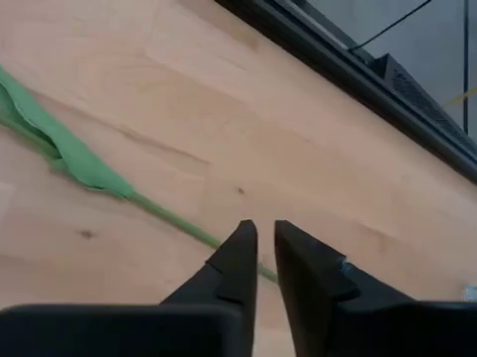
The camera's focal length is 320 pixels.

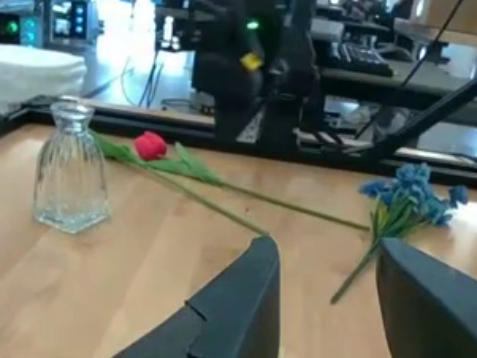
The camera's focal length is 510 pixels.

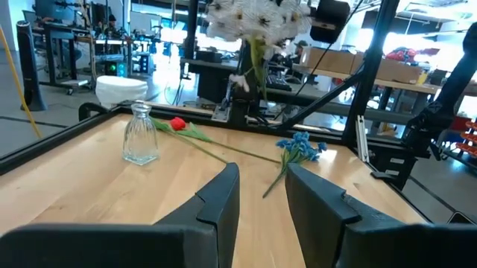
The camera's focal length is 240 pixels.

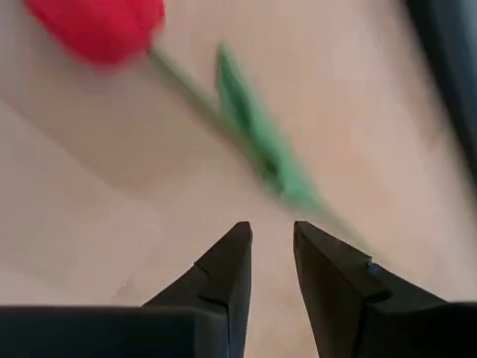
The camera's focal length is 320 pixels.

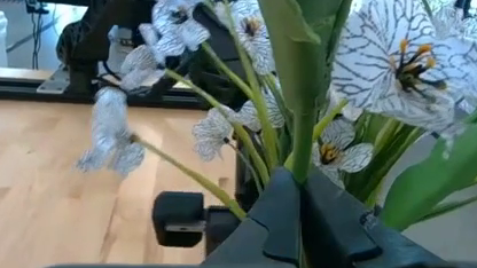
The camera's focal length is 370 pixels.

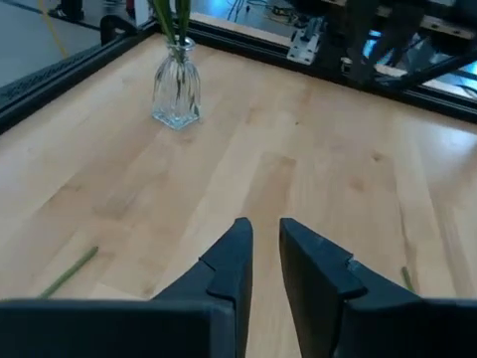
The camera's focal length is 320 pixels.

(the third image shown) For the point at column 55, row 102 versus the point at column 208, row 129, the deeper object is the point at column 55, row 102.
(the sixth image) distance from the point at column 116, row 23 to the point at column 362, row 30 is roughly 19.9 inches
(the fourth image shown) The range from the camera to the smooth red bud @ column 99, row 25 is 3.7 inches.
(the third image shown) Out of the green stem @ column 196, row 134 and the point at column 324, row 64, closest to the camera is the green stem @ column 196, row 134.
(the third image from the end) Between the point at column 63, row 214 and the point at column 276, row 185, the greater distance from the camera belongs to the point at column 276, row 185.
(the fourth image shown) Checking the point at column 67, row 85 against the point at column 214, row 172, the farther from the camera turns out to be the point at column 214, row 172.
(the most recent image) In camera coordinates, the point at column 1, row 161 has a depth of 14.0 inches.
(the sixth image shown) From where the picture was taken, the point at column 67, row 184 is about 13.7 inches away.
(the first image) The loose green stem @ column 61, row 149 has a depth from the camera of 6.2 inches.
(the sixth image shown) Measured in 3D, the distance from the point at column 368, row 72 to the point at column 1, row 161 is 15.8 inches.
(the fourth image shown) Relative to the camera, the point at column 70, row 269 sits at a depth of 5.1 inches.
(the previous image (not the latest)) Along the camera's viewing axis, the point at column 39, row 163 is 23.3 inches out.
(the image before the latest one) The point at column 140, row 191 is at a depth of 21.8 inches.
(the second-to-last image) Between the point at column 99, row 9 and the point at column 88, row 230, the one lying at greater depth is the point at column 99, row 9.
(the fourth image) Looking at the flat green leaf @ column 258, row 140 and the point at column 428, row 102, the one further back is the point at column 428, row 102.
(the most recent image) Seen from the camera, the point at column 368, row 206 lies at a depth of 16.2 inches.
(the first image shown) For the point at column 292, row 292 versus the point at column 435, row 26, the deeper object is the point at column 435, row 26.
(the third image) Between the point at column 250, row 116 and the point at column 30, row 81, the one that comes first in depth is the point at column 250, row 116.
